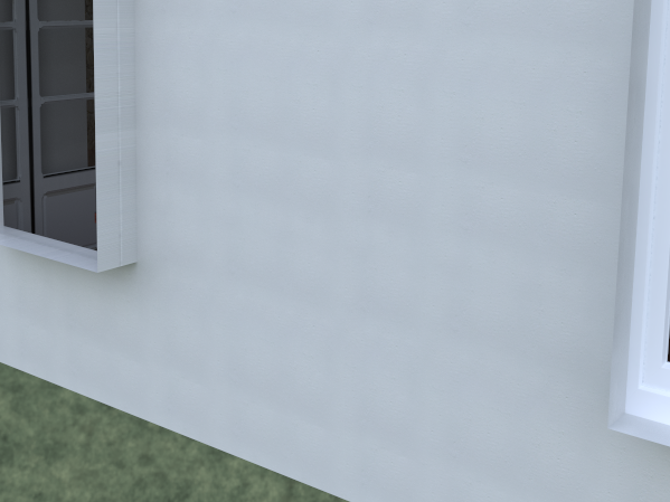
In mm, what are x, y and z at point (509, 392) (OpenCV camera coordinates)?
(568, 458, 3272)

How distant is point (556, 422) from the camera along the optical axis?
3185 millimetres

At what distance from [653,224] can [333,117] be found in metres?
1.24

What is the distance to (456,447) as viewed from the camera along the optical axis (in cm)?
345

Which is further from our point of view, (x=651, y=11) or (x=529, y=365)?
(x=529, y=365)

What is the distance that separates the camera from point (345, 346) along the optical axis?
3.67m

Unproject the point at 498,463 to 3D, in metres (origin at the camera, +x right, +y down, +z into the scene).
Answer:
(0.54, 0.70, 3.36)

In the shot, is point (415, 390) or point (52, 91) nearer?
point (415, 390)

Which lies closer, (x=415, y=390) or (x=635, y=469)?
(x=635, y=469)

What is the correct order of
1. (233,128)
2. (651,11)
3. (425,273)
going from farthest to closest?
(233,128) → (425,273) → (651,11)

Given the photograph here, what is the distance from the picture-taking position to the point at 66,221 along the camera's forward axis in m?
6.01

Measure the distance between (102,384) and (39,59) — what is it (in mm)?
2376

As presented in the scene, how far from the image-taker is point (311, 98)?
11.6 ft

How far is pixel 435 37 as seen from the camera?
10.4 ft

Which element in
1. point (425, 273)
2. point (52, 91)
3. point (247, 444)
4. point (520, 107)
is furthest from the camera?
point (52, 91)

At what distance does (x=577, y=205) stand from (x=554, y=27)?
1.78ft

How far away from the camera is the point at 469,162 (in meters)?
3.18

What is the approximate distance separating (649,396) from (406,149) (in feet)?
3.64

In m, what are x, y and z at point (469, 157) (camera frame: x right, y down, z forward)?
(0.43, -0.30, 3.18)

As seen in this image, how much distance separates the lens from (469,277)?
3276 mm

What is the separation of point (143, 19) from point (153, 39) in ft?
0.32

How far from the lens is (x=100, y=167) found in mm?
4041

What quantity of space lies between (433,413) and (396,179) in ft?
2.67
